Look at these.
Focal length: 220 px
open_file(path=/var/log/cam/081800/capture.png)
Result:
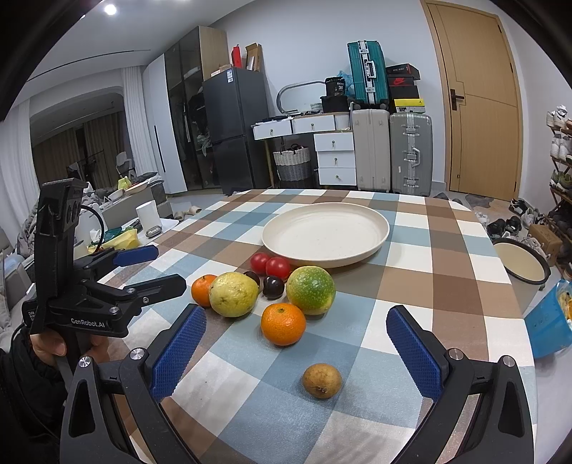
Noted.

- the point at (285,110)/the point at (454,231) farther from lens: The point at (285,110).
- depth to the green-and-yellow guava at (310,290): 7.6 inches.
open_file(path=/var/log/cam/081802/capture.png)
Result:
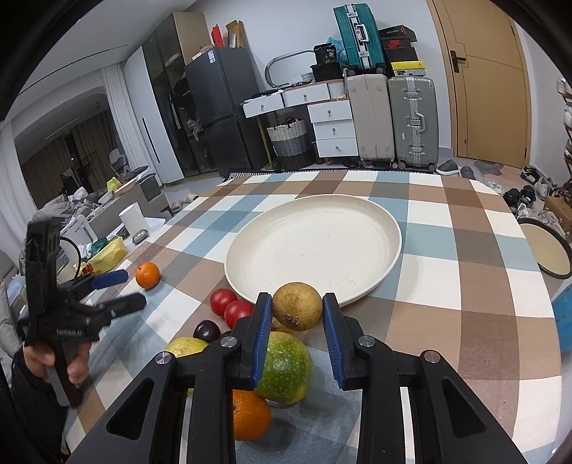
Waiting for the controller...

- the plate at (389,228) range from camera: 9.1 inches.
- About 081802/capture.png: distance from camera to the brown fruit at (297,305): 4.2 inches.
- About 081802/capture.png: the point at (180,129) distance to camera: 87.5 inches.
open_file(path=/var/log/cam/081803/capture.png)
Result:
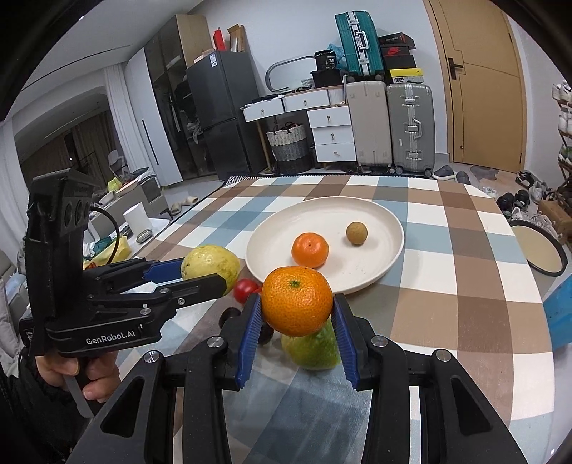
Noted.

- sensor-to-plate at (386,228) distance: 10.8 inches.
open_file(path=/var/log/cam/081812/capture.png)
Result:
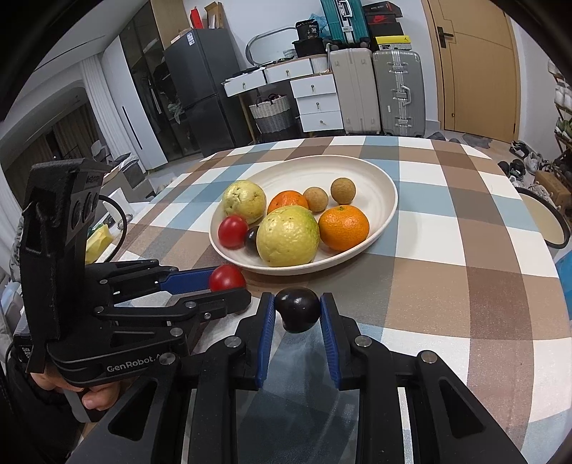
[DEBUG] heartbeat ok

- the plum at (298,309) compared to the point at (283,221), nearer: The plum at (298,309).
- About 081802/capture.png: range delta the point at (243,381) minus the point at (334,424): -1.9 inches.
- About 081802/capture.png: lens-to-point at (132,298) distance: 6.6 inches.
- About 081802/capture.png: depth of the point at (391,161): 59.6 inches.
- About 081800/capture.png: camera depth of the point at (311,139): 81.3 inches.
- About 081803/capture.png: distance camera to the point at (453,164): 61.9 inches.
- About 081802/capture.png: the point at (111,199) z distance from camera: 41.0 inches.
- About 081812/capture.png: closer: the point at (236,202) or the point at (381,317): The point at (381,317).
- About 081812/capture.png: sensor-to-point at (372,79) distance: 44.9 inches.
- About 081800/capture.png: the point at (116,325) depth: 3.8 inches.
